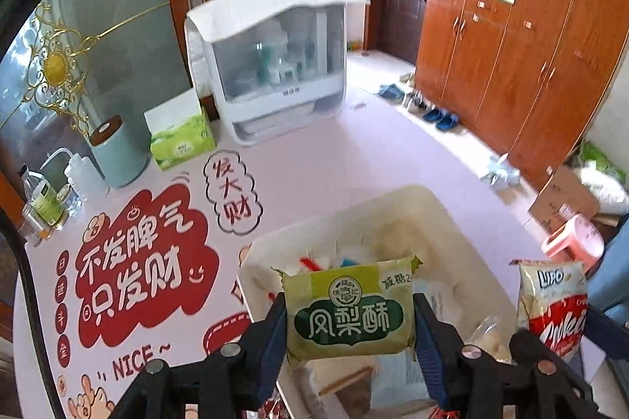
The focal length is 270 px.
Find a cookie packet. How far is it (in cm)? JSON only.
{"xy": [552, 308], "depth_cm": 9.3}
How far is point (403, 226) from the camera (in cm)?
35.7
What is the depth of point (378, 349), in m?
0.099
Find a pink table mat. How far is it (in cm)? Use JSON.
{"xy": [144, 267], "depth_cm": 33.6}
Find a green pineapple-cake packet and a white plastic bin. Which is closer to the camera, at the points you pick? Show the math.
Green pineapple-cake packet: at (349, 311), depth ≈ 10.3 cm
White plastic bin: at (436, 207), depth ≈ 31.3 cm
Depths: 10.3 < 31.3
Closer to the camera: green pineapple-cake packet
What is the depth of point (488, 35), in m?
1.166
